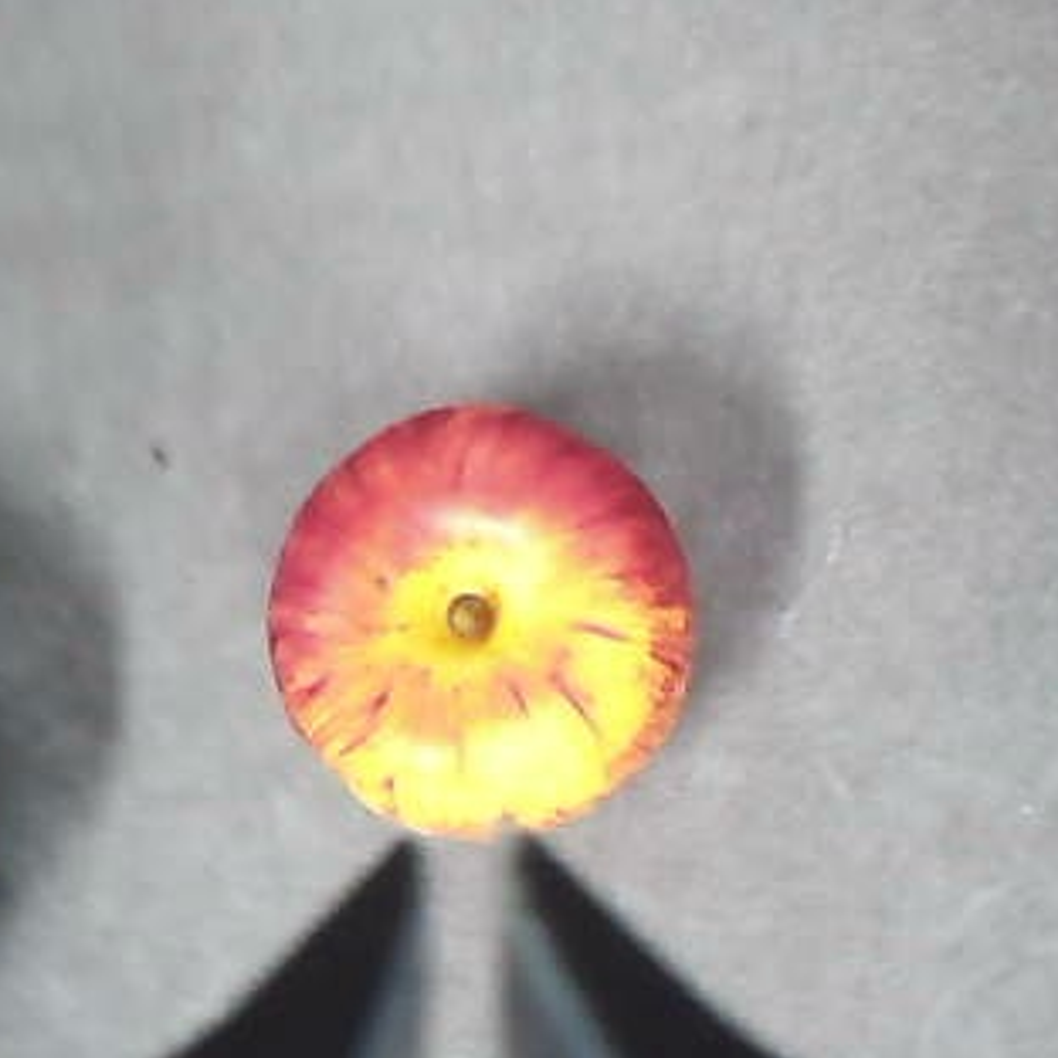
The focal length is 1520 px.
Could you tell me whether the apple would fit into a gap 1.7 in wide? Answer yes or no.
no
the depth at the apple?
9.9 in
